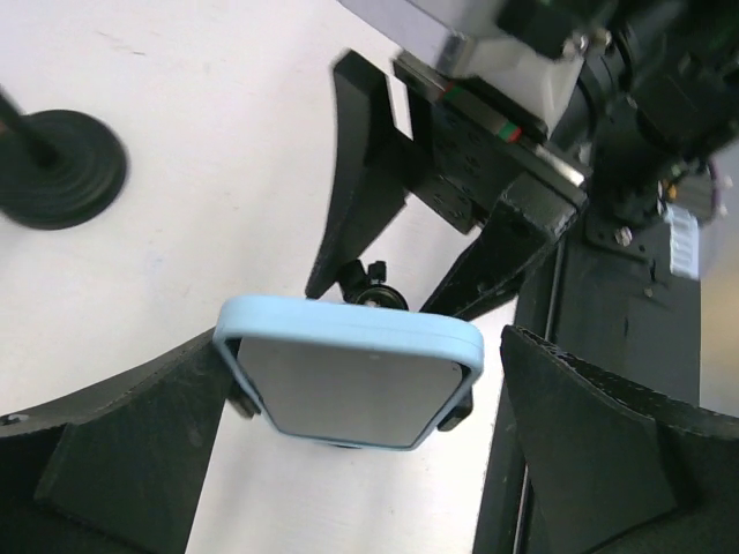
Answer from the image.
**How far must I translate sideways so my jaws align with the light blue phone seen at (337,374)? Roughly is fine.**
8 mm to the left.

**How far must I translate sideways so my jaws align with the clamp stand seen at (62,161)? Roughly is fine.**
257 mm to the left.

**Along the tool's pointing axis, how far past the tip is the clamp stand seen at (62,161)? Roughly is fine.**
~235 mm.

